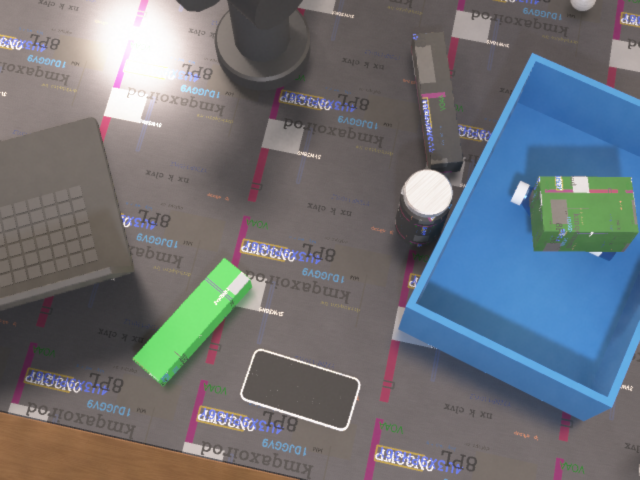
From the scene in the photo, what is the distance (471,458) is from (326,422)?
0.611ft

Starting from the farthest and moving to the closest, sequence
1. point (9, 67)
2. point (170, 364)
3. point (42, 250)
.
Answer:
point (9, 67) > point (42, 250) > point (170, 364)

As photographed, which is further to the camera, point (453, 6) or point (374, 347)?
point (453, 6)

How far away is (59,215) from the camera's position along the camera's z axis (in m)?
1.238

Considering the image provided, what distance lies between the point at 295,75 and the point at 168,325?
40.1 centimetres

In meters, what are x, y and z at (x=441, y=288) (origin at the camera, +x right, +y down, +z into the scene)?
(0.160, 0.064, 1.213)

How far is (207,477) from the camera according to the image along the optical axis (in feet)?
6.330

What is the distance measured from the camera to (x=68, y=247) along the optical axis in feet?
4.013

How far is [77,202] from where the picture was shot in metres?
1.243

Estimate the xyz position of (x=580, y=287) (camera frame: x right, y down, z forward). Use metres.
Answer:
(0.344, 0.063, 1.213)

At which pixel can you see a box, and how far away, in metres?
[193, 322], 1.162 metres

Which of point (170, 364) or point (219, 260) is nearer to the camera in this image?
point (170, 364)

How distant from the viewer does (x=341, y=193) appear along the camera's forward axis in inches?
49.59

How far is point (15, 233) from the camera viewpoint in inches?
48.41

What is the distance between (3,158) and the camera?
126.5 cm

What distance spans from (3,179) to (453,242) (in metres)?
0.618

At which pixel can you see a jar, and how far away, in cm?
(423, 207), 111.9 cm

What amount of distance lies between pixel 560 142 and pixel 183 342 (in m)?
0.584

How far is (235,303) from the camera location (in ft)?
3.940
